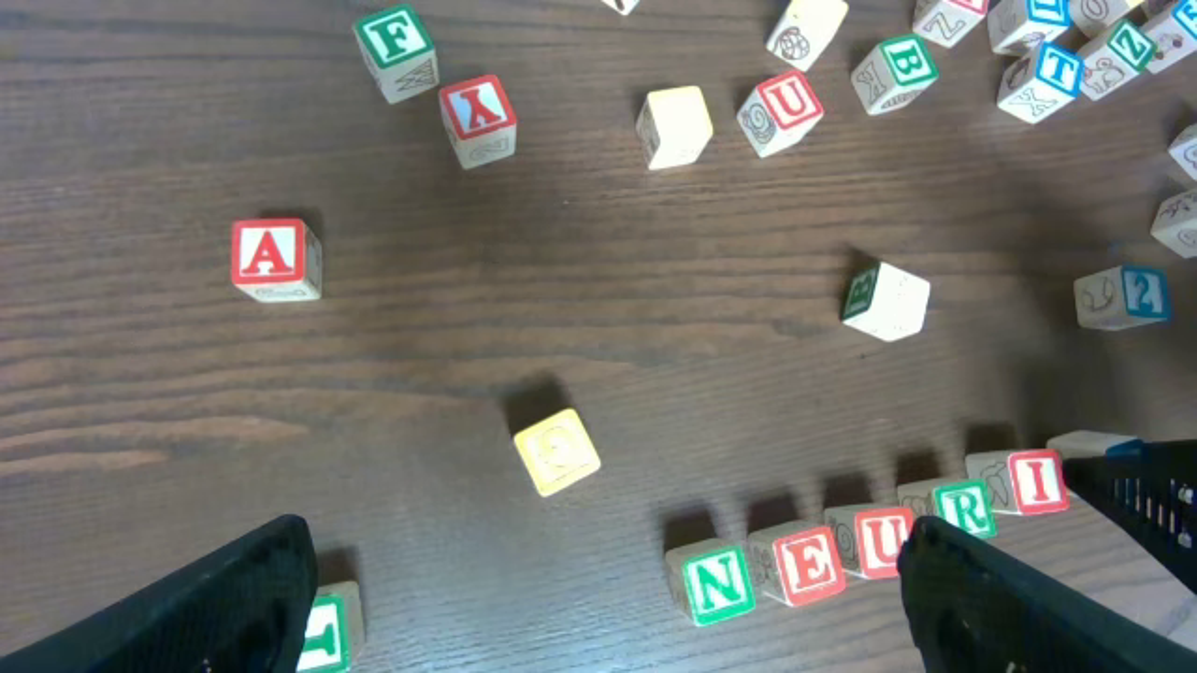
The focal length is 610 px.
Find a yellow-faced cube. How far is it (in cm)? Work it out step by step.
Pixel: (558, 455)
Opposite edges: (542, 421), (573, 483)
Span in pixels = √((573 − 542)² + (483 − 421)²) = 69 px
Real span ≈ 3.0 cm
Depth = focal length × real span / span in pixels = 610 × 3.0 / 69 = 26.5 cm
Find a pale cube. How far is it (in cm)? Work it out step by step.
Pixel: (887, 292)
Opposite edges: (874, 334), (901, 271)
Span in pixels = √((901 − 874)² + (334 − 271)²) = 69 px
Real span ≈ 3.6 cm
Depth = focal length × real span / span in pixels = 610 × 3.6 / 69 = 31.8 cm
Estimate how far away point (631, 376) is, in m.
0.314
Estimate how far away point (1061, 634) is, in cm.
6.2
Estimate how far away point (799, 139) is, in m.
0.359
